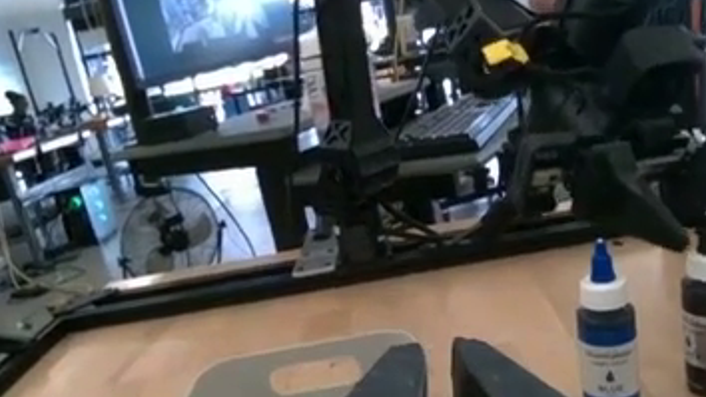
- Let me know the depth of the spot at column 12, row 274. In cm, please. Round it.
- 418 centimetres
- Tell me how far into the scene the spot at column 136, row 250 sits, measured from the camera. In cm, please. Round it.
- 339 centimetres
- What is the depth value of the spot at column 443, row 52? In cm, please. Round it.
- 56 centimetres
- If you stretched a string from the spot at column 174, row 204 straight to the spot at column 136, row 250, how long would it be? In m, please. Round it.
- 0.31 metres
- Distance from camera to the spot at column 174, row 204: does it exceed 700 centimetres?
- Nope
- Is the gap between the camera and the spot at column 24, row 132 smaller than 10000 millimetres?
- Yep
